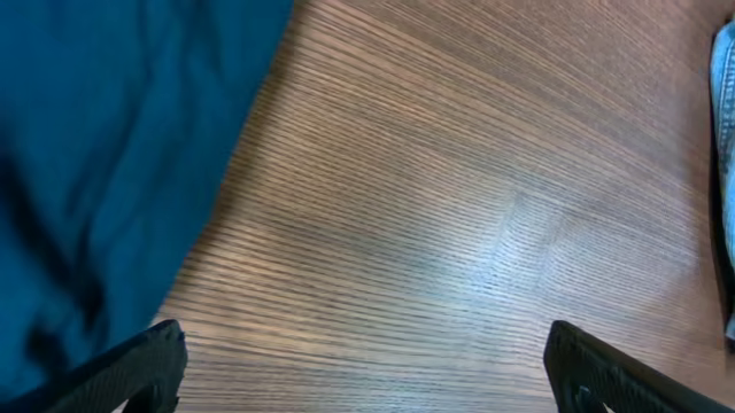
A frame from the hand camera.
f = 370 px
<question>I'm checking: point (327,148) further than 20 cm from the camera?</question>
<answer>No.</answer>
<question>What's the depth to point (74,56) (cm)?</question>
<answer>8.2 cm.</answer>
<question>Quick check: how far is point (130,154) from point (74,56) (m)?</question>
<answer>0.024 m.</answer>
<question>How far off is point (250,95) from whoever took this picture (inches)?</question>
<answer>4.3 in.</answer>
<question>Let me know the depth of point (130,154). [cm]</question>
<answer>9.2 cm.</answer>
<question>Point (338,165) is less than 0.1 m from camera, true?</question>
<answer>No.</answer>
